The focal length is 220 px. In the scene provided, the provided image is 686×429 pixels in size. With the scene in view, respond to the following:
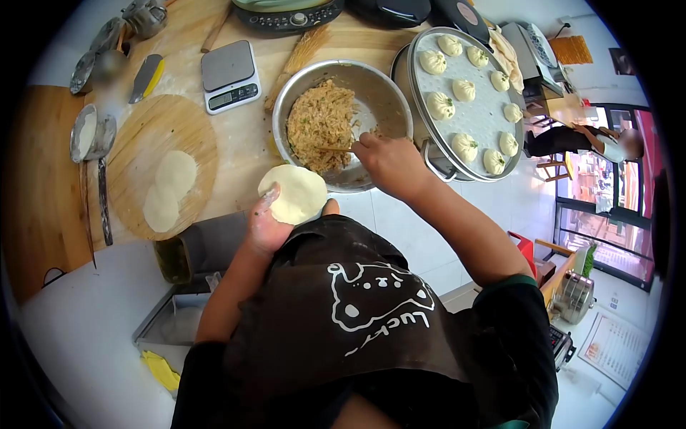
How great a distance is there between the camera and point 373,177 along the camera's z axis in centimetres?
31.9

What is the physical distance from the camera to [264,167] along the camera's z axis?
45.1 centimetres

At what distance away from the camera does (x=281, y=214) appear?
390mm

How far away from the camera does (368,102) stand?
44.0 centimetres

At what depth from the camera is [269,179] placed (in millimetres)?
361

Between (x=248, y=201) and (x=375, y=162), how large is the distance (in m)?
0.295

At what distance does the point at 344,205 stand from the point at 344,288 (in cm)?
111.8

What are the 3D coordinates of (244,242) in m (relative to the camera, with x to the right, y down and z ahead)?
(-0.157, 0.032, 0.366)

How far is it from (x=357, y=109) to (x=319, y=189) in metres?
0.227

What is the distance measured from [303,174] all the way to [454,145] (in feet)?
1.109

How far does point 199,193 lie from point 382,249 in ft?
1.355

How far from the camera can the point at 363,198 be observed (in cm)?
137.0

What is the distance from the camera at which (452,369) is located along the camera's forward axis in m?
0.139

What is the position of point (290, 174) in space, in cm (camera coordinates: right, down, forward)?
(-7.1, -8.4, 35.3)

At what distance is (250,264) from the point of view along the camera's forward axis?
1.154 feet

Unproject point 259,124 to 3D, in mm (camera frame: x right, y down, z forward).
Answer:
(-167, -225, 435)

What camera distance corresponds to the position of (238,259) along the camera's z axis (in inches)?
14.07

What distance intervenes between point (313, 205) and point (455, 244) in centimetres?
25.3
